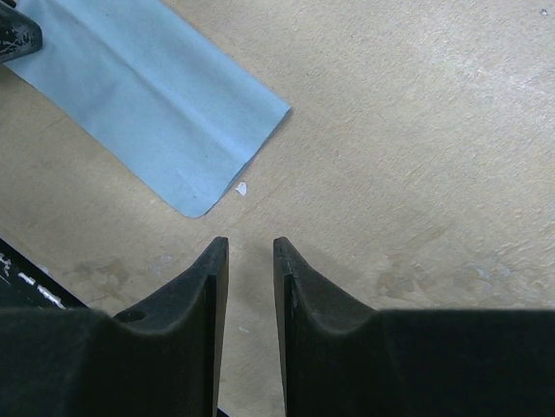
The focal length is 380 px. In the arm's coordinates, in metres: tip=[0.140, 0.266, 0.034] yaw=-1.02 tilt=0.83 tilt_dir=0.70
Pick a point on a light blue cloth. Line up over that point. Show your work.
Light blue cloth: pixel (141, 80)
Where the gripper would land: (259, 235)
Error right in the picture ≈ -0.053 m
Error up in the picture ≈ 0.072 m
Picture right, in the arm's axes = (cos(yaw), sin(yaw)) = (cos(-1.02), sin(-1.02)) = (0.523, -0.852)
Picture up, in the arm's axes = (-sin(yaw), cos(yaw)) = (0.852, 0.523)
Move = error right * picture right + error up * picture up = -0.053 * (0.523, -0.852) + 0.072 * (0.852, 0.523) = (0.034, 0.083) m
Target = tip + move = (0.140, 0.266) + (0.034, 0.083) = (0.174, 0.349) m
Distance to move = sqrt(0.034^2 + 0.083^2) = 0.090 m
Lined up before moving (within 0.02 m)? 0.090 >= 0.02, so no
